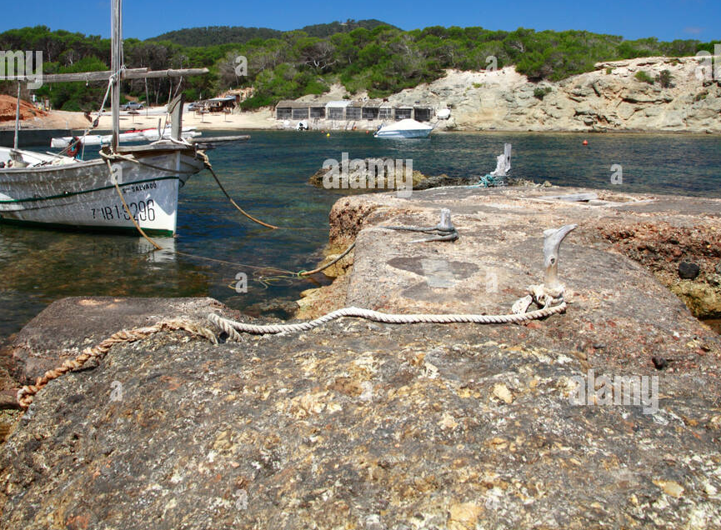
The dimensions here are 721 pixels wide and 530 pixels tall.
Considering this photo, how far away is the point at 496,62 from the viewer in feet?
212

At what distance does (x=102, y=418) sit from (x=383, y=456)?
72.7 inches

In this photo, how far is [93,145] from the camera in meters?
39.3

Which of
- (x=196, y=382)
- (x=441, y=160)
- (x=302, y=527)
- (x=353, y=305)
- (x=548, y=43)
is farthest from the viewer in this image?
(x=548, y=43)

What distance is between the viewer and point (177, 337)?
4357 mm

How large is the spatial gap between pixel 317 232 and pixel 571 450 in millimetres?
10770

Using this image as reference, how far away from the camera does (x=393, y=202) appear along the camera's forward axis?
1015 centimetres

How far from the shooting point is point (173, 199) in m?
12.9

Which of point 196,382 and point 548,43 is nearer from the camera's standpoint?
point 196,382

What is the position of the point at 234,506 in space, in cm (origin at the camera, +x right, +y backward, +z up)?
(-57, -277, -108)

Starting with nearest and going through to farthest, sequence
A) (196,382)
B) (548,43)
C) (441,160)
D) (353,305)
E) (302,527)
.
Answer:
(302,527) < (196,382) < (353,305) < (441,160) < (548,43)

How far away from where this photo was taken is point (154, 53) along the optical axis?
2905 inches

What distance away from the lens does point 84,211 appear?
13.4 metres

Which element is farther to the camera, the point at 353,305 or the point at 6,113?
the point at 6,113

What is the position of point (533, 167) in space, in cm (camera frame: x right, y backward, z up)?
(843, -2817, 475)

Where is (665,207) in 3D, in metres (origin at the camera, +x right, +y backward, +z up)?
(4.73, -9.01, 0.90)

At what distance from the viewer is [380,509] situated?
8.57ft

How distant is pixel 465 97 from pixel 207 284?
56.2m

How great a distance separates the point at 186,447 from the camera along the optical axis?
3159 mm

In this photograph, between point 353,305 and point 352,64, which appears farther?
point 352,64

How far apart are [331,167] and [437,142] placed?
24785 millimetres

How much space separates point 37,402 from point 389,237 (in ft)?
14.0

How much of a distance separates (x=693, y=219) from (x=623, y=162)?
25.1 m
